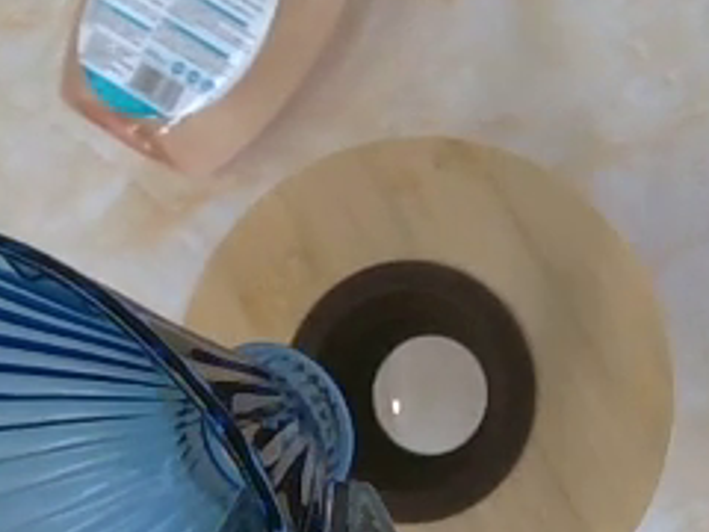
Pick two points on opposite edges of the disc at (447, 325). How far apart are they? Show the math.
Actual size ≈ 11.3 cm
Endpoints: (303, 172), (636, 528)
Size in the image = √((636 - 303)² + (528 - 172)²) = 487 px
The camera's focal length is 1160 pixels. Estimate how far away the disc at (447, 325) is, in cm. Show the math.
Depth = focal length · actual size / size in the image = 1160 · 11.3 / 487 = 26.9 cm
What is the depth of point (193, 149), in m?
0.41
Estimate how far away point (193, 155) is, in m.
0.41
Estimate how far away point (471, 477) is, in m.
0.26
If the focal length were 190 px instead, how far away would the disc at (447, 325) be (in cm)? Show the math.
Depth = focal length · actual size / size in the image = 190 · 11.3 / 487 = 4.4 cm
